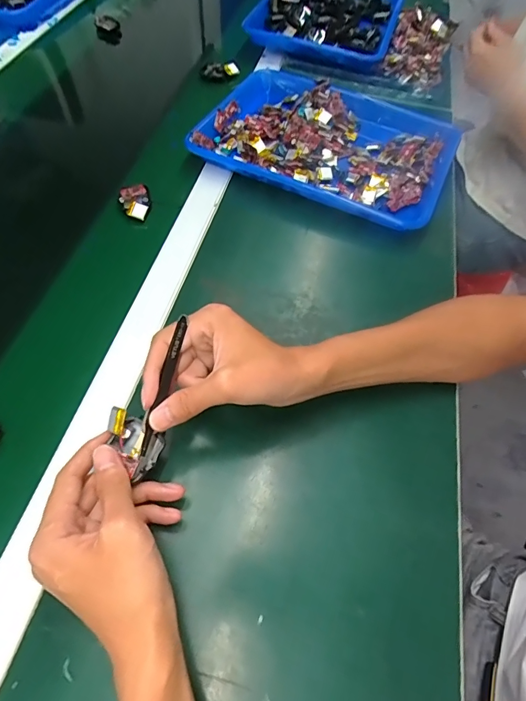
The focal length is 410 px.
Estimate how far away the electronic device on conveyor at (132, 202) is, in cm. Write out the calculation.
Opposite edges: (139, 183), (139, 221)
Actual size parallel to the image plane ~ 4.7 cm
Apparent size = 221 - 183 = 38 px
Distance from the camera = focal length * actual size / apparent size = 410 * 4.7 / 38 = 50.7 cm
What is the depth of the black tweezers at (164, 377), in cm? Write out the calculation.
Opposite edges: (186, 317), (141, 457)
Actual size parallel to the image plane ~ 10.8 cm
Apparent size = sqrt((186 - 141)**2 + (457 - 317)**2) = 147 px
Distance from the camera = focal length * actual size / apparent size = 410 * 10.8 / 147 = 30.1 cm
